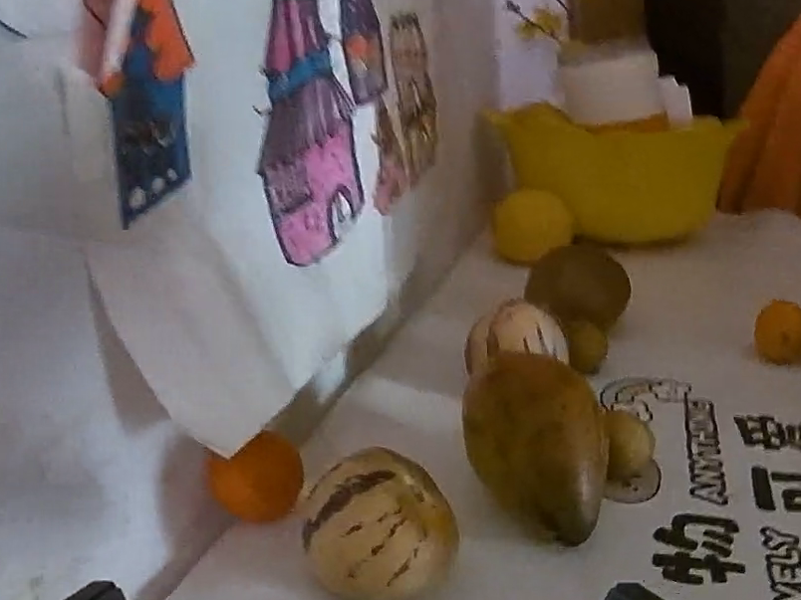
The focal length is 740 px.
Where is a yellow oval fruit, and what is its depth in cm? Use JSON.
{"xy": [377, 521], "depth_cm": 20.9}
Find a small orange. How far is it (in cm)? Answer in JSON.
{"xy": [255, 486], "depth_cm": 25.7}
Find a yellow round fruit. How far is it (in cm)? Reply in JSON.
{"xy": [532, 221], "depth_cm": 51.4}
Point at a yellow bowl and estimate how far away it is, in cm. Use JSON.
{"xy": [632, 189], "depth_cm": 51.2}
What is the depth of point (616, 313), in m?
0.403
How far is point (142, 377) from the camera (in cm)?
22.3
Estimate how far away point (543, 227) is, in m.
0.514
